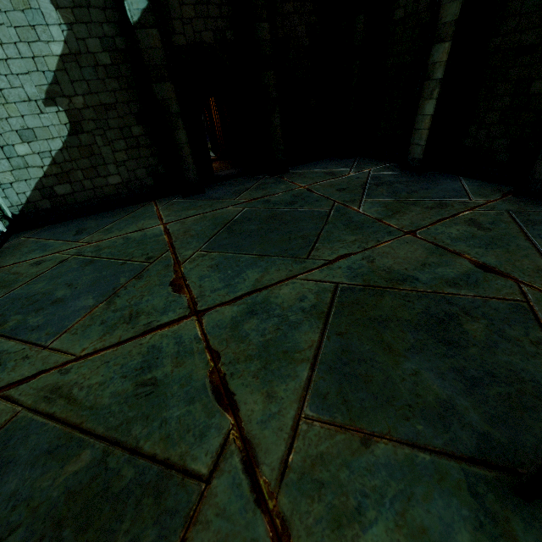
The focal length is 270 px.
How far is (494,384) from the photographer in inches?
105

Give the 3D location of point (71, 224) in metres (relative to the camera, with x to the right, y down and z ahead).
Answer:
(-5.83, -1.35, 7.92)

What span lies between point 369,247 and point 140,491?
15.2ft

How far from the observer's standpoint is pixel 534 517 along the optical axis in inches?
74.1

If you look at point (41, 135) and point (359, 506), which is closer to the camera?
point (359, 506)

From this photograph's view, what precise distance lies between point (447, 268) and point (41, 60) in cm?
1043

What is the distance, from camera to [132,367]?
334 centimetres

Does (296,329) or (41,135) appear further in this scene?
(41,135)

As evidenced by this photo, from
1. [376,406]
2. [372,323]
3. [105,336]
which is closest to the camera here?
[376,406]

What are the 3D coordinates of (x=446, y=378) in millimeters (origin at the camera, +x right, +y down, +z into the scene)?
(1806, 1101, 2785)

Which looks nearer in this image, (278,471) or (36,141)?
(278,471)

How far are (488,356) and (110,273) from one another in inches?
238

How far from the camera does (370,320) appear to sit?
11.7 ft

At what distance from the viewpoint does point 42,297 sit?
16.0 feet

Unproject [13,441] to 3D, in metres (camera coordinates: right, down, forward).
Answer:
(-2.61, 1.73, 2.74)

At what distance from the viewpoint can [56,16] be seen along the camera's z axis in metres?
6.67

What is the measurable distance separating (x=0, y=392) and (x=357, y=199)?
7499 mm

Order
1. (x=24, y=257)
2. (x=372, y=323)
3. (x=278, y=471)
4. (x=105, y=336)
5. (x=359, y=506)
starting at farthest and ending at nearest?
(x=24, y=257) → (x=105, y=336) → (x=372, y=323) → (x=278, y=471) → (x=359, y=506)

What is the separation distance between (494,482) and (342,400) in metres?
1.22

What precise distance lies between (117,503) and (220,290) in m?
2.80

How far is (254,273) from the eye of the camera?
4770 millimetres

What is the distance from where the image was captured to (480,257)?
4406mm

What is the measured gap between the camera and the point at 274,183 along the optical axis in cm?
909
